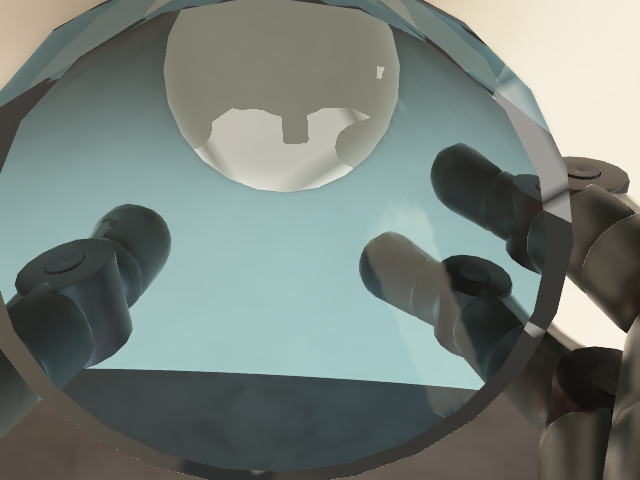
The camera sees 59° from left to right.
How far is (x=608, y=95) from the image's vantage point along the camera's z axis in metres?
0.165

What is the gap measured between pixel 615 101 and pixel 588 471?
12.8cm

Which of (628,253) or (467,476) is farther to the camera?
(467,476)

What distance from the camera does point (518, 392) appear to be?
0.317 ft

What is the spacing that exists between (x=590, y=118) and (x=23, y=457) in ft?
0.878

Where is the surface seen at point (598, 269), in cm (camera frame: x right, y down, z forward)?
(4.2, 0.4, 8.5)

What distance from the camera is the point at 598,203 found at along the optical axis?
9.1cm

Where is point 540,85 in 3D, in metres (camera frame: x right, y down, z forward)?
(0.064, -0.045, 0.162)

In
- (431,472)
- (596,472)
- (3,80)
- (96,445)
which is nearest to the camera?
(596,472)

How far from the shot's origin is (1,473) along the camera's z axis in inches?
10.16

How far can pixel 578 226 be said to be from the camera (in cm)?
9.1

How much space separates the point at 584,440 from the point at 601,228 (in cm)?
3.2

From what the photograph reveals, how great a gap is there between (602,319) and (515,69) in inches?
4.02

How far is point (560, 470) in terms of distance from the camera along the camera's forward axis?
7.7 centimetres

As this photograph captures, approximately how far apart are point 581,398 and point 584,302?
0.130m

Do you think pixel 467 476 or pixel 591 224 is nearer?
pixel 591 224

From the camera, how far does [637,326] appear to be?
0.071 m

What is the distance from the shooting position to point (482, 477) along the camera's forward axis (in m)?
0.276

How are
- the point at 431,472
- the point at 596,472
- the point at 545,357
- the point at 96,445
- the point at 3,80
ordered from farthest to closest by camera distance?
the point at 431,472 > the point at 96,445 > the point at 3,80 > the point at 545,357 > the point at 596,472

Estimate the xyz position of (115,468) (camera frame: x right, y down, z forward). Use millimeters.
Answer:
(-95, 106, 260)

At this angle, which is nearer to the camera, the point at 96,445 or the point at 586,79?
the point at 586,79

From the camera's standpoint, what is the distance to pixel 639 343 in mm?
67
